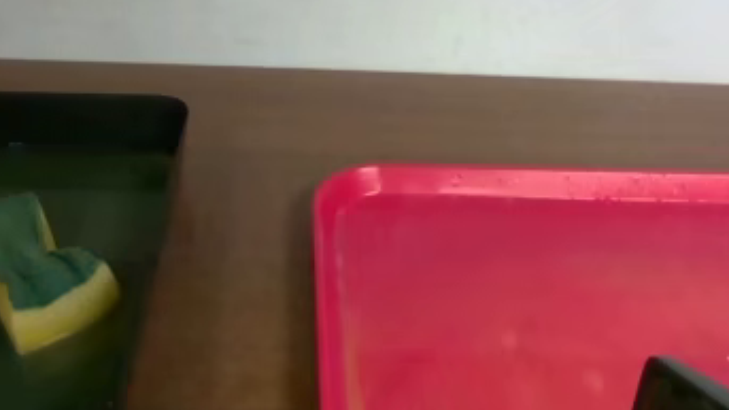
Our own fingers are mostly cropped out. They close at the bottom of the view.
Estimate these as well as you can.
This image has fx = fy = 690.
[INFO] the sponge located at column 49, row 283 sideways correction: Left: 115 mm
[INFO] TCP advance needed to reach the sponge located at column 49, row 283: 191 mm
